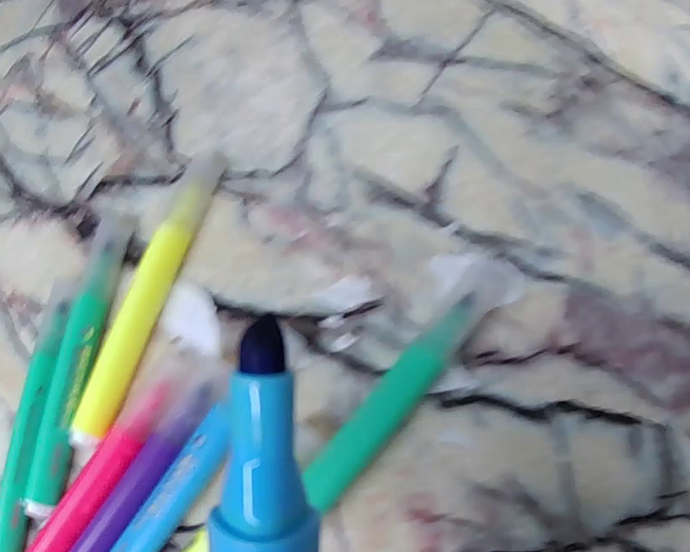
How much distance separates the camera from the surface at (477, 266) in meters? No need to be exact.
About 0.22 m.
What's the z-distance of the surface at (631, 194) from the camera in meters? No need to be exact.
Roughly 0.22 m from the viewpoint.
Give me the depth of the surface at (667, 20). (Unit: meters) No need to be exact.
Approximately 0.25 m.
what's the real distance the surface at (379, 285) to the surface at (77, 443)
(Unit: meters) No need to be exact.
Roughly 0.14 m in a straight line.
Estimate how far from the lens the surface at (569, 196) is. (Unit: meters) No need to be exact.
It's about 0.22 m away.
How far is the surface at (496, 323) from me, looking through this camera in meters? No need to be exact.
0.21 m.
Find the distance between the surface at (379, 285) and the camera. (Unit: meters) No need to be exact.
0.22 m from the camera.
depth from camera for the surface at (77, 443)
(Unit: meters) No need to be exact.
0.20 m.
